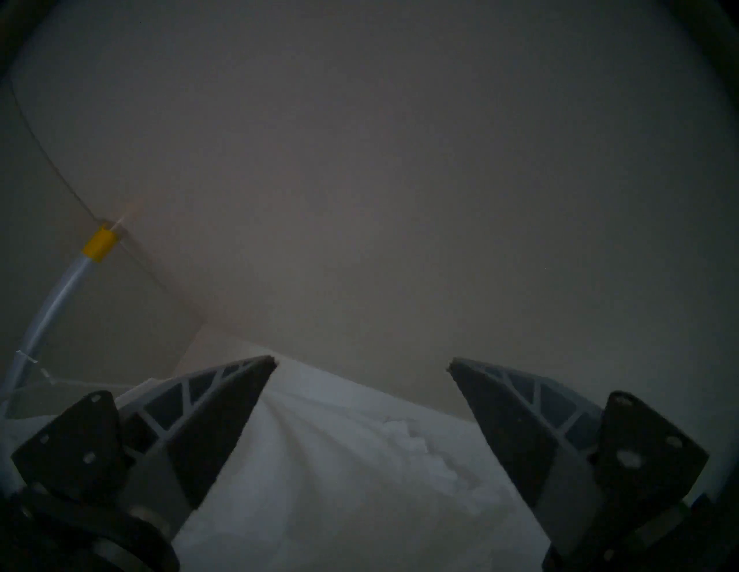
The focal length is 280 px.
[request] Say which is nearer to the lens: point (146, 474) or point (199, 332). Answer in JSON.
[reply] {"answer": "point (146, 474)"}
[request] Which one's nearer, point (376, 374) or point (136, 458)? Answer in JSON.
[reply] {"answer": "point (136, 458)"}
[request] Next: point (237, 406) or point (314, 499), which is closer to the camera? Answer in JSON.
[reply] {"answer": "point (237, 406)"}
[request] Please report the distance between the lens and point (393, 429). Measure in centimeters. Answer in JSON.
[reply] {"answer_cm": 38.8}
